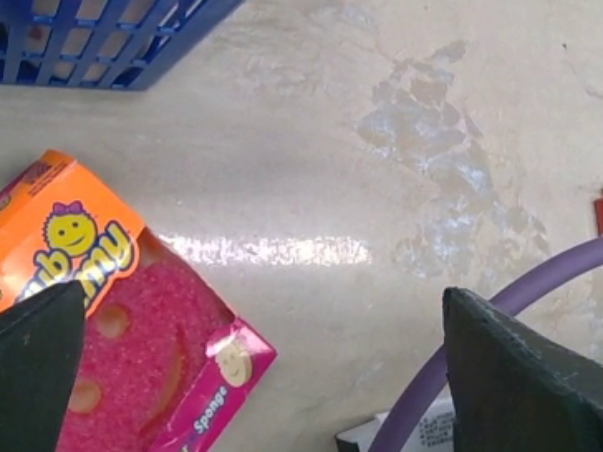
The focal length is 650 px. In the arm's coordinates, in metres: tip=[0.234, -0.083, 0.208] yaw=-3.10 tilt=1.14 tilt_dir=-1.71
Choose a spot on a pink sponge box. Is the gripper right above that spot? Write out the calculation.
Pink sponge box: at (171, 361)
Going straight down, the gripper lands at: (145, 327)
Offset right in the image ≈ 0.012 m
Offset up in the image ≈ -0.015 m
Image right, in the arm's axes = (cos(yaw), sin(yaw)) = (cos(-3.10), sin(-3.10)) = (-0.999, -0.042)
Image up, in the arm's axes = (-sin(yaw), cos(yaw)) = (0.042, -0.999)
Move = offset right * image right + offset up * image up = 0.012 * (-0.999, -0.042) + (-0.015) * (0.042, -0.999) = (-0.013, 0.014) m
Goal = tip + move = (0.234, -0.083) + (-0.013, 0.014) = (0.221, -0.069) m
Distance to move = sqrt((-0.013)^2 + 0.014^2) = 0.019 m
Lined up (within 0.02 m)? 0.019 < 0.02, so yes
